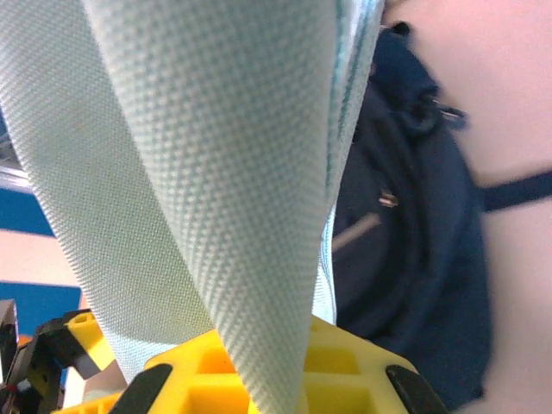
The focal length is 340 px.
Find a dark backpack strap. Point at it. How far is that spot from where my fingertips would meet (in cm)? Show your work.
Where the fingertips would meet: at (279, 328), depth ≈ 9.4 cm
Dark backpack strap: at (536, 187), depth ≈ 25.9 cm
Forward = object depth - fingertip depth = 25.9 - 9.4 = 16.5 cm
Right of the fingertips ≈ 20.2 cm
Down from the fingertips ≈ -4.8 cm
Distance = √(forward² + right² + down²) = √(16.5² + 20.2² + (-4.8)²) = 26.5 cm
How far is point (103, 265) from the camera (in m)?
0.09
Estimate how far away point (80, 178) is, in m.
0.09
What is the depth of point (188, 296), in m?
0.10
